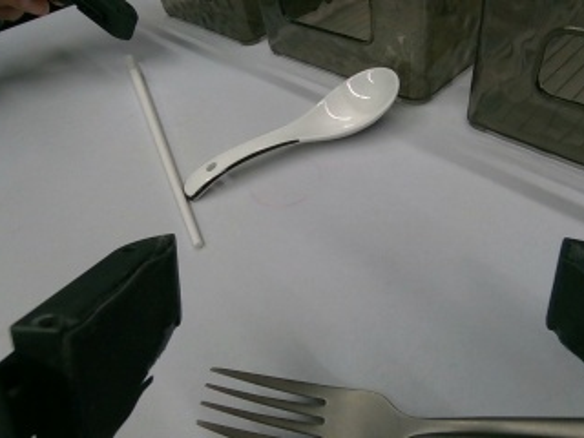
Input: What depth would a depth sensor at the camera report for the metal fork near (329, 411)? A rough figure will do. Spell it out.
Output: One hundred thirty-four millimetres
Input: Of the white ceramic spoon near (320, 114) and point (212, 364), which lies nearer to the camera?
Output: Point (212, 364)
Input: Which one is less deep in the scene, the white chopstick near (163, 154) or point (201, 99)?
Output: The white chopstick near (163, 154)
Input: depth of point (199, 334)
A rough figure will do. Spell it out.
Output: One hundred sixty-seven millimetres
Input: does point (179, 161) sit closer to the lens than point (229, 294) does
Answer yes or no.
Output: No
